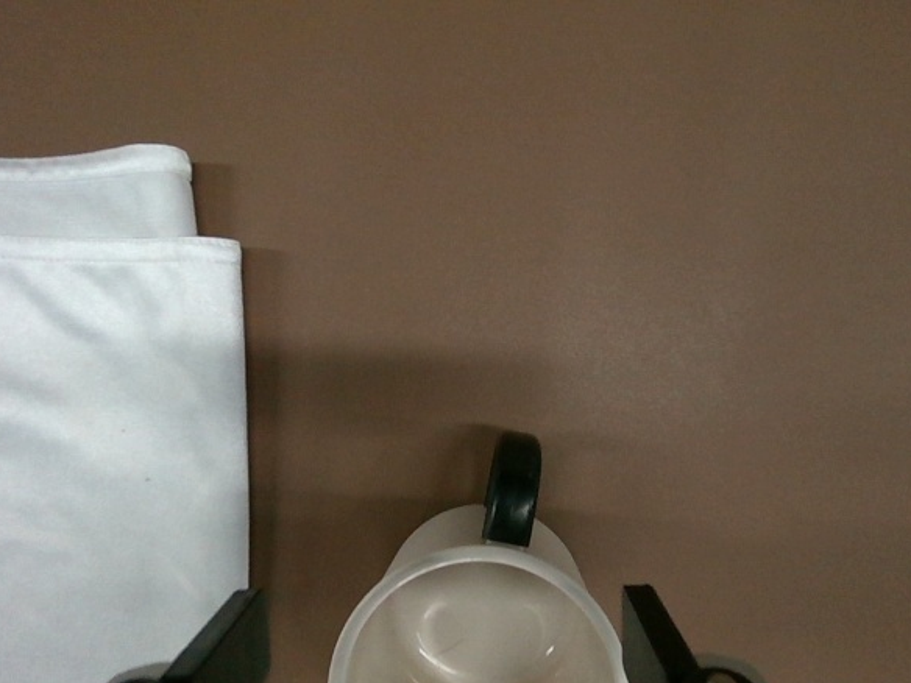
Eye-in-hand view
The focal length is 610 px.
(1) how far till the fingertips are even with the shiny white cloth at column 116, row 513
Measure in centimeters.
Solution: About 11.0 cm.
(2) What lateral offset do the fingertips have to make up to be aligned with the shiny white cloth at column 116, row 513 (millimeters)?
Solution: 157 mm left.
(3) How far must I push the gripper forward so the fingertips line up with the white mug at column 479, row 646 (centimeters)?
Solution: About 9.6 cm.
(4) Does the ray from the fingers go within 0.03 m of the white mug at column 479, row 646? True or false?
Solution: False.
